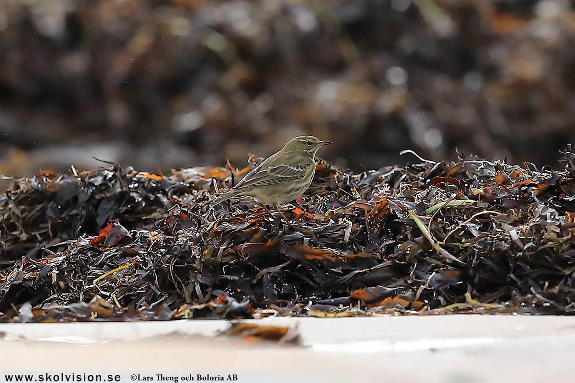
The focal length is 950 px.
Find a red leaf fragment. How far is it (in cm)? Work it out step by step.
Position in the image: (109, 235)
Edges: (90, 245), (124, 227)
Span in the image = √((124 - 90)² + (245 - 227)²) = 38 px
Physical span ≈ 4.7 cm
Distance from the camera = focal length × physical span / span in the image = 950 × 4.7 / 38 = 117.5 cm
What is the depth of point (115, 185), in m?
1.279
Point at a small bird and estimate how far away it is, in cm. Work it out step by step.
Position in the image: (280, 174)
Edges: (211, 204), (330, 142)
Span in the image = √((330 - 211)² + (204 - 142)²) = 134 px
Physical span ≈ 16.2 cm
Distance from the camera = focal length × physical span / span in the image = 950 × 16.2 / 134 = 114.9 cm
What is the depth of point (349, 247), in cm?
103.8
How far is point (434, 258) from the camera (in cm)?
101.2
